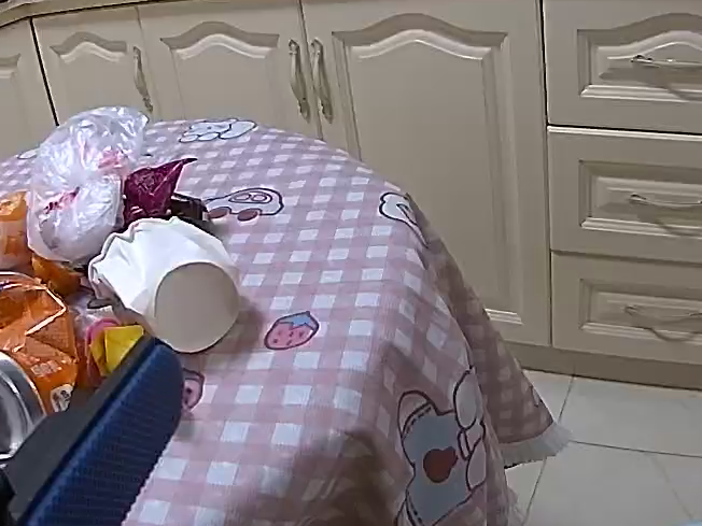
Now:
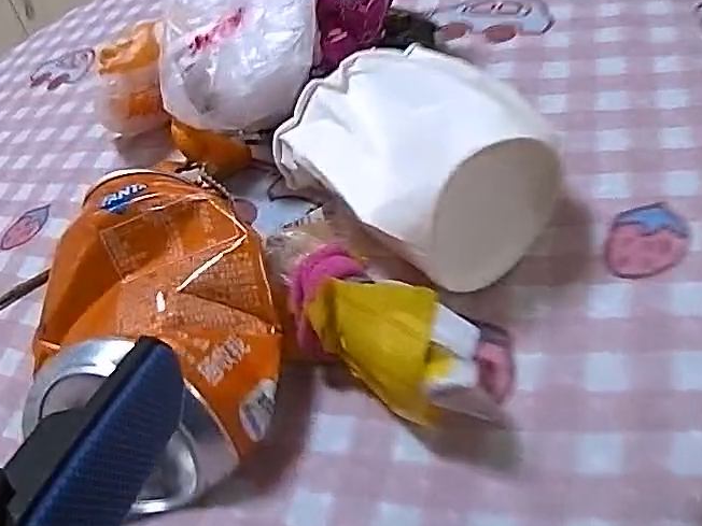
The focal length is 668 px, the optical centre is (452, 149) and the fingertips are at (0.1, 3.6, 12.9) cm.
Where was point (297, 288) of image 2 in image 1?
[88, 337]
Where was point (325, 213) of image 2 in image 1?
[112, 310]
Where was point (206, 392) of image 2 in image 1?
[34, 380]
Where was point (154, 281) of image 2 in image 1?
[13, 330]
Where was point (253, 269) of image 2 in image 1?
[67, 328]
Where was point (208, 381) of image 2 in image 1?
[37, 381]
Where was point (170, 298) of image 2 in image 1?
[21, 338]
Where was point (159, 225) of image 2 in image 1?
[19, 302]
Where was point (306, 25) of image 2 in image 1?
[113, 201]
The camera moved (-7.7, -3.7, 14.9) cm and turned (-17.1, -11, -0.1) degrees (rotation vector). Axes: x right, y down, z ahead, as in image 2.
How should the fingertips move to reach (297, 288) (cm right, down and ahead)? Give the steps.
Same point in image 1: (88, 337)
Lens distortion: too large to triangulate
Estimated depth: about 17.6 cm
Right of the camera: about -4.2 cm
Down from the camera: about 3.8 cm
Offset = (right, down, depth) - fingertips = (-4.2, 3.8, 17.6) - (0.1, 3.6, 12.9) = (-4.3, 0.2, 4.7) cm
Between the fingers? no
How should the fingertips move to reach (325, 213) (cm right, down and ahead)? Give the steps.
Same point in image 1: (112, 310)
Lens distortion: too large to triangulate
Estimated depth: about 21.0 cm
Right of the camera = (x - centre x) * depth / focal length = (325 - 452) * 21.0 / 668 = -4.0 cm
Down from the camera = (y - centre y) * depth / focal length = (213 - 149) * 21.0 / 668 = 2.0 cm
Offset = (right, down, depth) - fingertips = (-4.0, 2.0, 21.0) - (0.1, 3.6, 12.9) = (-4.1, -1.6, 8.1) cm
Between the fingers? no
